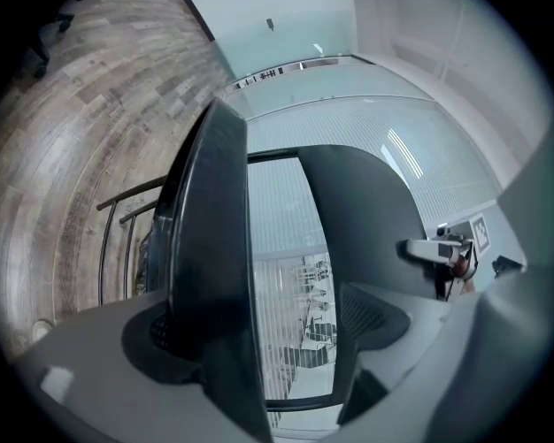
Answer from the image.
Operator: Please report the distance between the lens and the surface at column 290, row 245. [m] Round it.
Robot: I'd estimate 0.53 m.
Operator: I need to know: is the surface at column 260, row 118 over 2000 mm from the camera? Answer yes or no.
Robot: no
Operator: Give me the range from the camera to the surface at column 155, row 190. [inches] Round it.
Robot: The depth is 22 in.
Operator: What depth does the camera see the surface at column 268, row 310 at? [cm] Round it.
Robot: 47 cm, roughly.
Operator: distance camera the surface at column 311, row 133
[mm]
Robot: That's 675 mm.
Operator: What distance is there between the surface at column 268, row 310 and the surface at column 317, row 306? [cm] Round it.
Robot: They're about 19 cm apart.
